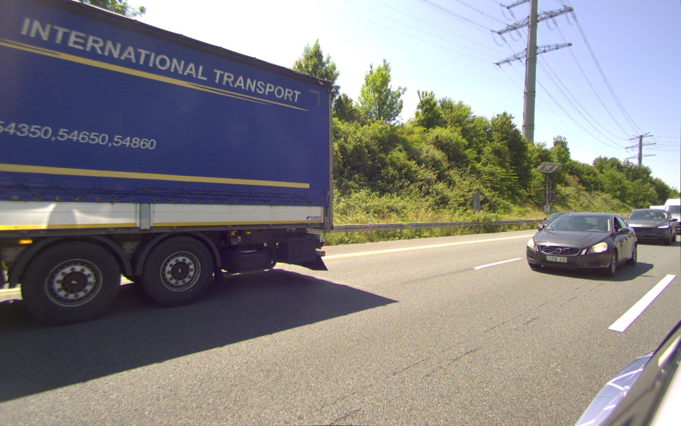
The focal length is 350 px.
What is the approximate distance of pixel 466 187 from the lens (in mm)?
30200

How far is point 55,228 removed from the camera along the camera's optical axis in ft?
14.2

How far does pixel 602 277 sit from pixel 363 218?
10496mm

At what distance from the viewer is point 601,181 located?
245 feet

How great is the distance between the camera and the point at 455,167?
111ft

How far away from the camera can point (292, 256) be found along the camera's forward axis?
6.96 m

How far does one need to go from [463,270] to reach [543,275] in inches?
67.8

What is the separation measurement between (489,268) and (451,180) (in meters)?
23.1

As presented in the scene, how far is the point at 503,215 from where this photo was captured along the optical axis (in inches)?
1034

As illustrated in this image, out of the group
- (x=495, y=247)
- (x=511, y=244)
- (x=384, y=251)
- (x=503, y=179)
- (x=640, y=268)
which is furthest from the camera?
(x=503, y=179)

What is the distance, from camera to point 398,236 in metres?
17.9

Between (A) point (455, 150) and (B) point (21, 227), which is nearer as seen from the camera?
(B) point (21, 227)

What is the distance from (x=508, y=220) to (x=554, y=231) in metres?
20.2

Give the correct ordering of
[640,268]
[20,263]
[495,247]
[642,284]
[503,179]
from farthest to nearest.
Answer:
[503,179], [495,247], [640,268], [642,284], [20,263]

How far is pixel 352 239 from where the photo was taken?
1583cm

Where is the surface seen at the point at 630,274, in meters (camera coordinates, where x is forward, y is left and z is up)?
(8.17, -6.85, -1.46)

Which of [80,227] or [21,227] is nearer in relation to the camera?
[21,227]

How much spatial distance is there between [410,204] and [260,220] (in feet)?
61.7

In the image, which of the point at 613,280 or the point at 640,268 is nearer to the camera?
the point at 613,280

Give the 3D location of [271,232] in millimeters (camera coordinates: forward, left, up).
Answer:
(6888, 1254, -449)

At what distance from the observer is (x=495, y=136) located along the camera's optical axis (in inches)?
1810

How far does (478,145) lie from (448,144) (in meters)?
6.70

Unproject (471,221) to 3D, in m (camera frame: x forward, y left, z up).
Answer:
(23.59, -9.12, -0.81)
